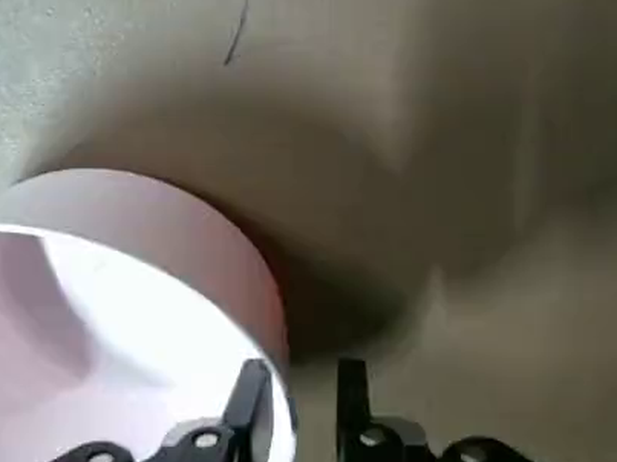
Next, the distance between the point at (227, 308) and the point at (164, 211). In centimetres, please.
Best guess: 3.1 cm.
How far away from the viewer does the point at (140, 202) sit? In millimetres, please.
Depth: 146 mm.
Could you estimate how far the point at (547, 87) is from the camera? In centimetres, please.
I'd say 13.6 cm.
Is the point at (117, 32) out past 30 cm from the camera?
no
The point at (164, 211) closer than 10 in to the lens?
yes
